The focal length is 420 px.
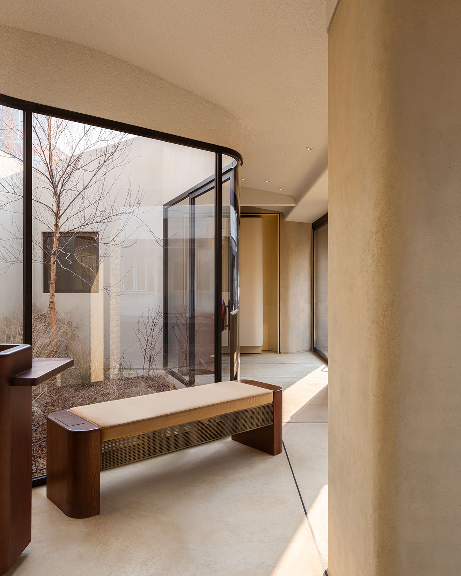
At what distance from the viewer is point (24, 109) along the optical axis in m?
2.68

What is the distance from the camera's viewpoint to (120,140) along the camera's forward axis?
313 centimetres

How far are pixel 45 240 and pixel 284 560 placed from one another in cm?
236

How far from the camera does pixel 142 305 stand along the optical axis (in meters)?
3.27

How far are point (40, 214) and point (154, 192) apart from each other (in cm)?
87

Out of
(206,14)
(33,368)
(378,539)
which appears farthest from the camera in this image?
(206,14)

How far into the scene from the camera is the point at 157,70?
3.19 m

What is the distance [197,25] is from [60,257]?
1.73 meters

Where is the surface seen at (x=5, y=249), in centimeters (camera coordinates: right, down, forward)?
(-143, -24, 266)

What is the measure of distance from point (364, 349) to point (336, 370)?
0.37 metres

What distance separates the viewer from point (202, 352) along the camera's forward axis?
374cm

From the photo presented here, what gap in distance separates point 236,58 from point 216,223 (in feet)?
4.43

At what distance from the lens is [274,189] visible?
6.59 m

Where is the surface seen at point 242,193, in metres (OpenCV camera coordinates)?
(0.18, -1.52, 6.70)

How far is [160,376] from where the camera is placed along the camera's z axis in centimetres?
341

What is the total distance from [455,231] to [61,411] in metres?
2.43

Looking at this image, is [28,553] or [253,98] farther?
[253,98]

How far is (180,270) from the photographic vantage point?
3.49m

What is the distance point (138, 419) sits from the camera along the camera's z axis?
2482 mm

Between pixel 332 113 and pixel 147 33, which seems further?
pixel 147 33

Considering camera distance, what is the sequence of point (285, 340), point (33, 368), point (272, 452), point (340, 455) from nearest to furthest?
point (340, 455), point (33, 368), point (272, 452), point (285, 340)

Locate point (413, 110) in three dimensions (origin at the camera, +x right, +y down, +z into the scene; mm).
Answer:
(538, -523, 1233)
